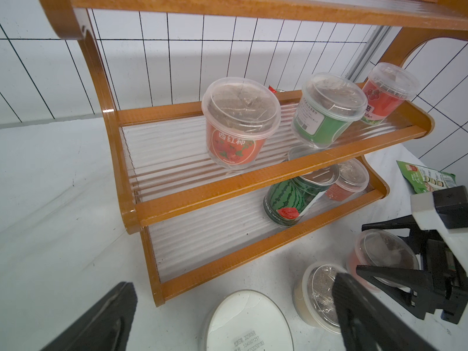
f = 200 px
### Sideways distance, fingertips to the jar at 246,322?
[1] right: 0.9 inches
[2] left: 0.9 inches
1

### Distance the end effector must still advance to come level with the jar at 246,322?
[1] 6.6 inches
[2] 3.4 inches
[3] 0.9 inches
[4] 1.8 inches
4

